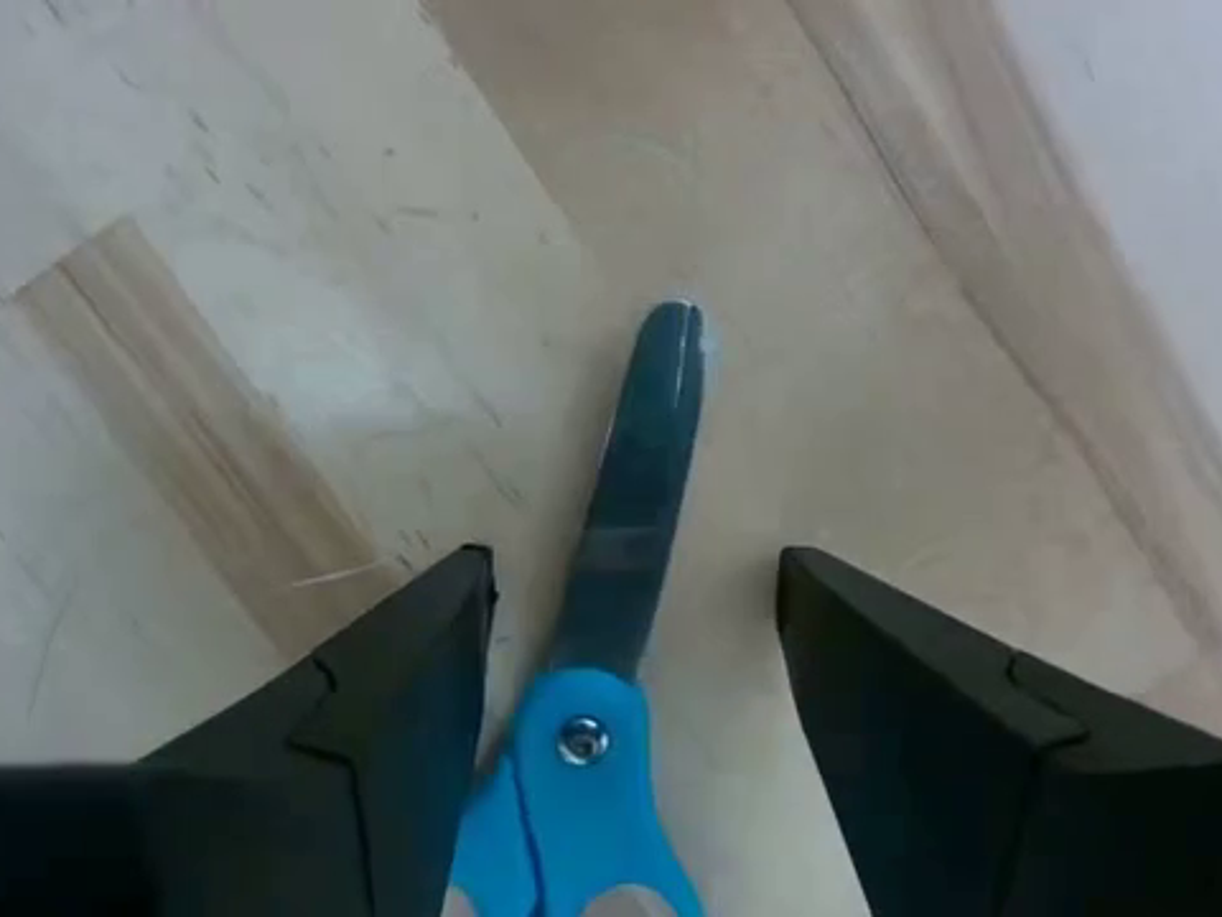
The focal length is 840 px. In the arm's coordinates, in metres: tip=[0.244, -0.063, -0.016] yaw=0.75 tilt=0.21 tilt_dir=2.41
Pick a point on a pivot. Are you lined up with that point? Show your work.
Pivot: at (581, 742)
Going straight down, the gripper lands at: (651, 596)
Offset right in the picture: about -0.009 m
Offset up in the picture: about -0.018 m
Picture right, in the arm's axes = (cos(yaw), sin(yaw)) = (cos(0.75), sin(0.75)) = (0.732, 0.682)
Picture up, in the arm's axes = (-sin(yaw), cos(yaw)) = (-0.682, 0.732)
Move = offset right * picture right + offset up * picture up = -0.009 * (0.732, 0.682) + (-0.018) * (-0.682, 0.732) = (0.006, -0.019) m
Target = tip + move = (0.244, -0.063) + (0.006, -0.019) = (0.250, -0.082) m
Distance to move = sqrt(0.006^2 + (-0.019)^2) = 0.01992 m
Lined up (within 0.02 m)? 0.01992 < 0.02, so yes
